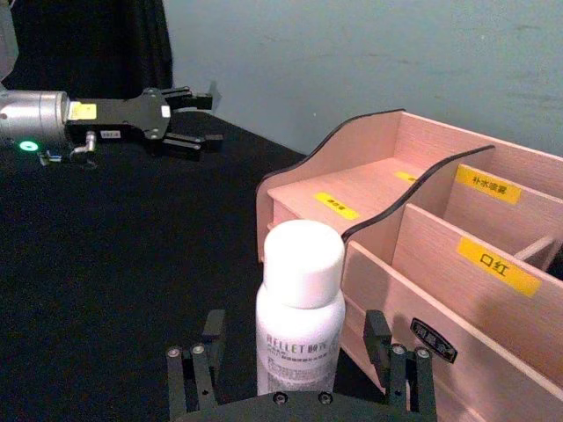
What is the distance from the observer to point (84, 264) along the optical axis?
35.7 centimetres

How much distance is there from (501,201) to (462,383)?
0.141 metres

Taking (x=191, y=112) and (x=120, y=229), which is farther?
(x=191, y=112)

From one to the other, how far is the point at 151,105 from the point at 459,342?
1.147 ft

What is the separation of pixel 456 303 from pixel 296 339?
153 mm

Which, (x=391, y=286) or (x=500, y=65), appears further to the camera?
(x=500, y=65)

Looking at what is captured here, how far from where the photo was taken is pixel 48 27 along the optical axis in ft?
2.508

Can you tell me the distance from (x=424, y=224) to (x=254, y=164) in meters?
0.379

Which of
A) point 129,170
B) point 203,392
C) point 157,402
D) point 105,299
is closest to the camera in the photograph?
point 203,392

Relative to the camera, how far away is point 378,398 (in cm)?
24.1

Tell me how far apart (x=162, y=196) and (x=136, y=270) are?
15.9cm

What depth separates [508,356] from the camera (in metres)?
0.163

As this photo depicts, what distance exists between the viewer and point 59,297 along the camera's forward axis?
0.317 metres

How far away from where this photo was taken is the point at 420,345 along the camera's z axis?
8.18 inches

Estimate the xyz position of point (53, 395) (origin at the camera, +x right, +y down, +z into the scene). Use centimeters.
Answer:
(-15.7, 12.8, 23.8)

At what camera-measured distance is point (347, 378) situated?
254 millimetres

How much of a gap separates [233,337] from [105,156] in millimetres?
469

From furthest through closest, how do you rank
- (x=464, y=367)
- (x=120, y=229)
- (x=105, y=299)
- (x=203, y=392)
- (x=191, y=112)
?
(x=191, y=112) → (x=120, y=229) → (x=105, y=299) → (x=464, y=367) → (x=203, y=392)

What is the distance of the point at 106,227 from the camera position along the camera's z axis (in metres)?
0.418

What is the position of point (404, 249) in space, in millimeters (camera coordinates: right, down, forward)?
(100, 30, 276)

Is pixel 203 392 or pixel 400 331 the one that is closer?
pixel 203 392

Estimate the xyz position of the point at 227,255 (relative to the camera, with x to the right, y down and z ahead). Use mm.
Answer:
(-56, 48, 376)

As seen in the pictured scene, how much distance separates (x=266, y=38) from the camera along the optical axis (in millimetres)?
616
